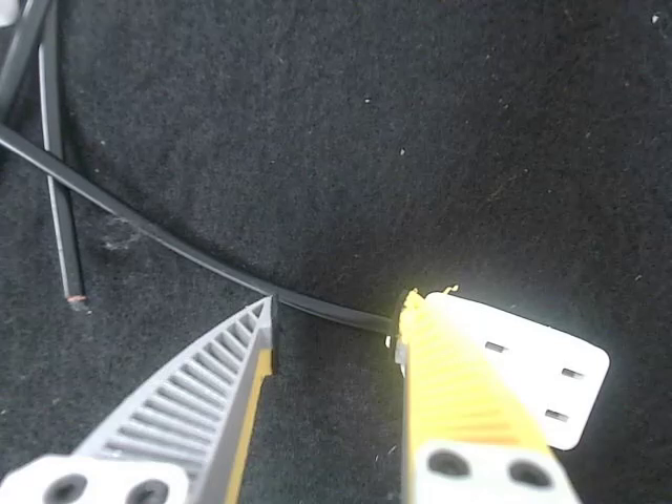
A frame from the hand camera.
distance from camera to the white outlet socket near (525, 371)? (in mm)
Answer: about 123 millimeters
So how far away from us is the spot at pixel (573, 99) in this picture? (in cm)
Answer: about 14 centimeters
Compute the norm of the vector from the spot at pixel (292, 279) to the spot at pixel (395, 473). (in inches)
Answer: about 3 inches
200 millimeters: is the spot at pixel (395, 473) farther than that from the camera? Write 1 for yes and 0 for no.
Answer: 0
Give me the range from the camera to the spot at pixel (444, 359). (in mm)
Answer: about 103 millimeters
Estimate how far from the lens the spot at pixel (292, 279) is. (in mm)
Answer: about 139 millimeters
